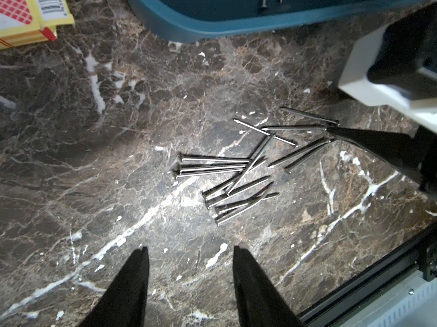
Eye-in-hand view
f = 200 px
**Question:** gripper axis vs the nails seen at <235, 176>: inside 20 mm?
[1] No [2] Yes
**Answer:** 1

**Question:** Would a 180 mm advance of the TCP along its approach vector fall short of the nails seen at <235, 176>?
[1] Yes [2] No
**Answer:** 2

